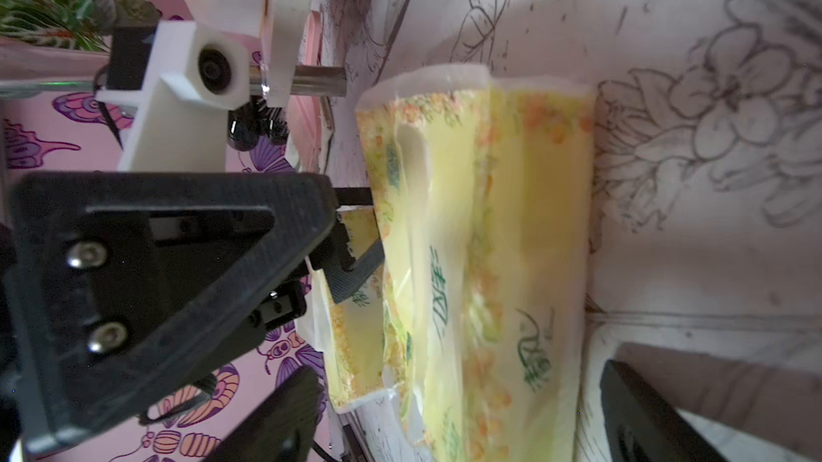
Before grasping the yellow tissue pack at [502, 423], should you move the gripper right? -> yes
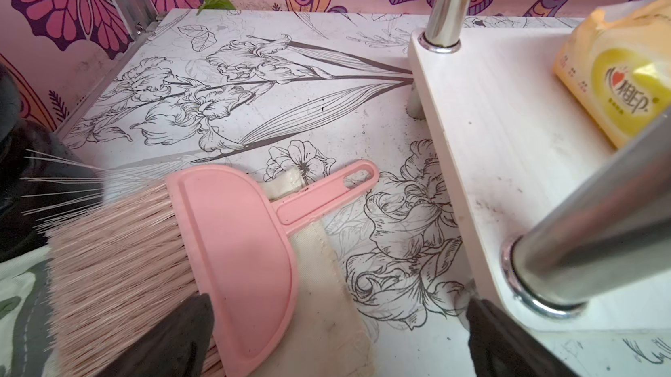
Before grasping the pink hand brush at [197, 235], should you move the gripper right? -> no
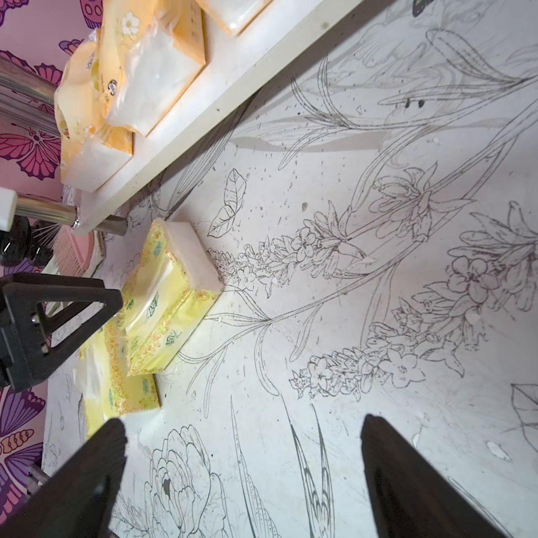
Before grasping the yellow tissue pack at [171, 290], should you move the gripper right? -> no
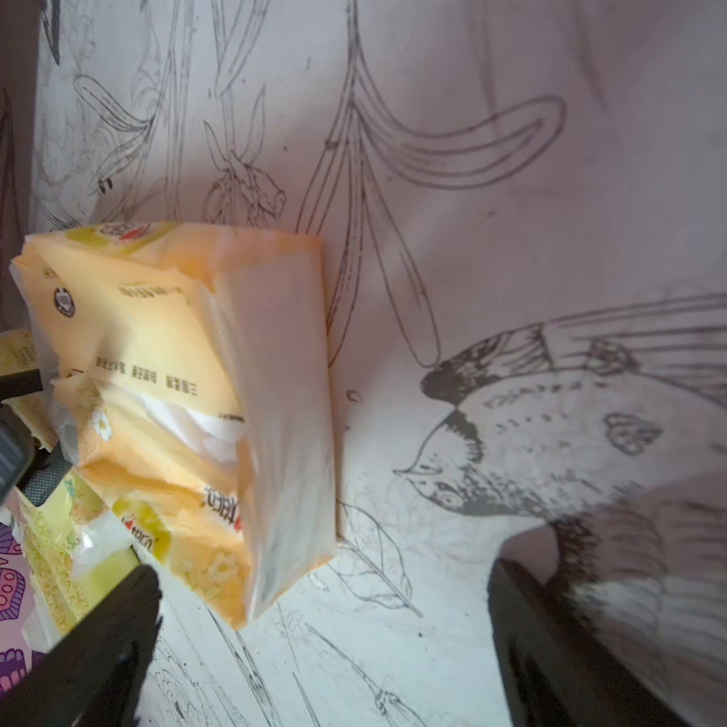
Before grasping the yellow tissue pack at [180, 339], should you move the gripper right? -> no
